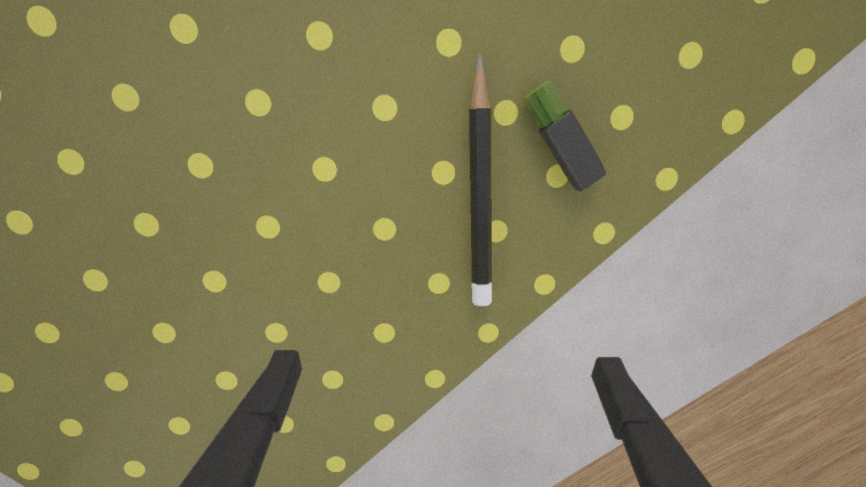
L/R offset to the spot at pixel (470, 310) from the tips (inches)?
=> Right 0.5 inches.
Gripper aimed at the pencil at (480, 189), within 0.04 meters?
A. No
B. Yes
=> B.
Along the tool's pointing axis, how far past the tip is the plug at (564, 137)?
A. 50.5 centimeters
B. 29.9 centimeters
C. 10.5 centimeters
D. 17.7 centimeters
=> C.
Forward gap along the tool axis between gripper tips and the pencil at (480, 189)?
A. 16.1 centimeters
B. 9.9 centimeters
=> B.
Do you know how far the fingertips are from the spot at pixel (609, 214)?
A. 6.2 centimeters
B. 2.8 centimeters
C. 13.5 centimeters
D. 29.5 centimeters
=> C.
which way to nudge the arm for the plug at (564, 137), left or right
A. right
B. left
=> A.
